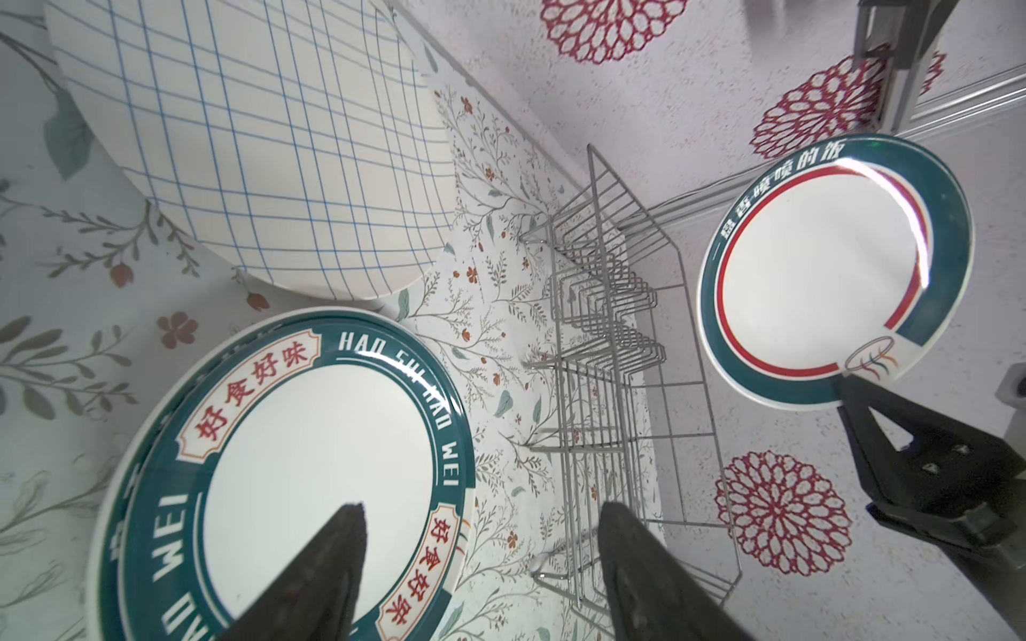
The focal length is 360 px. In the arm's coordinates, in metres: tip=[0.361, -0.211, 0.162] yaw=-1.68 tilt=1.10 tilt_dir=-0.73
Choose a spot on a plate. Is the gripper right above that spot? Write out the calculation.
Plate: at (839, 261)
Where the gripper would land: (273, 488)
Error right in the image ≈ 0.248 m
Error up in the image ≈ 0.133 m
Image right, in the arm's axes = (cos(yaw), sin(yaw)) = (cos(-1.68), sin(-1.68)) = (-0.109, -0.994)
Image up, in the arm's axes = (-sin(yaw), cos(yaw)) = (0.994, -0.109)
Move = error right * image right + error up * image up = 0.248 * (-0.109, -0.994) + 0.133 * (0.994, -0.109) = (0.105, -0.261) m
Target = tip + move = (0.361, -0.211) + (0.105, -0.261) = (0.466, -0.472) m
Distance to move = sqrt(0.105^2 + (-0.261)^2) = 0.281 m
Lined up (within 0.02 m)? 0.281 >= 0.02, so no
